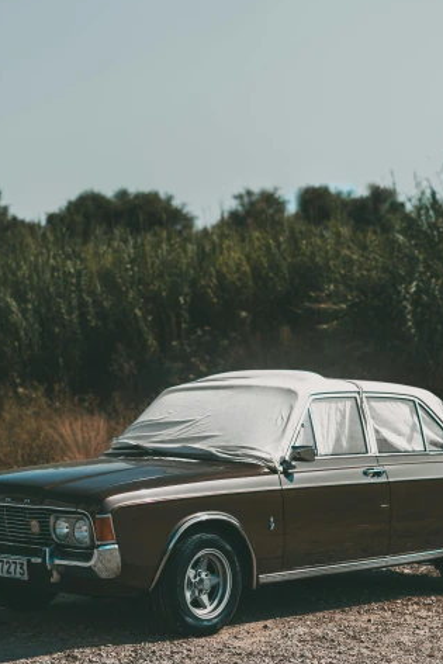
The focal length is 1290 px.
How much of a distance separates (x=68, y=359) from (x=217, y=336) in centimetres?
285

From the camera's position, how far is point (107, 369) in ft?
79.4

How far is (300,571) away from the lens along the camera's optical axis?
867cm

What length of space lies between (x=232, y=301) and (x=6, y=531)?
15661mm

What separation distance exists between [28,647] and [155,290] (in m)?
16.4

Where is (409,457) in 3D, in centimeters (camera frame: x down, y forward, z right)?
(94, 955, 140)

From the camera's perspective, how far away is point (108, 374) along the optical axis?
24.0 meters

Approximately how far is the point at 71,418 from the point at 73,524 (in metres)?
11.8

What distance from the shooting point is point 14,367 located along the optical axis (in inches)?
941

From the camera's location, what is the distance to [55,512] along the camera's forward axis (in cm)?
792

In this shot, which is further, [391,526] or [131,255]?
[131,255]

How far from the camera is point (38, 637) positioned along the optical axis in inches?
323

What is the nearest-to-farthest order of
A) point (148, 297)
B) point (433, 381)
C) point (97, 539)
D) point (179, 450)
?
point (97, 539) < point (179, 450) < point (433, 381) < point (148, 297)

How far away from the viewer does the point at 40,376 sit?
24.0m

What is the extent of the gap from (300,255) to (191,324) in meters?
2.37

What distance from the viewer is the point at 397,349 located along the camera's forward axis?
65.8 feet

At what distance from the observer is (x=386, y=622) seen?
8.71 meters

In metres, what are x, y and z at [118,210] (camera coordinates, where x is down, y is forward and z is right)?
(-4.95, 52.85, -4.18)

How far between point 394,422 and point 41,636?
123 inches

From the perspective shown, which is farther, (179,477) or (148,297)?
(148,297)

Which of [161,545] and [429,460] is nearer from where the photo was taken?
[161,545]

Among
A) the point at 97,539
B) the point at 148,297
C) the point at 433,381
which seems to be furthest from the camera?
the point at 148,297

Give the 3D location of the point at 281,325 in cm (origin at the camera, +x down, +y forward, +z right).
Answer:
(-11, 2324, 109)
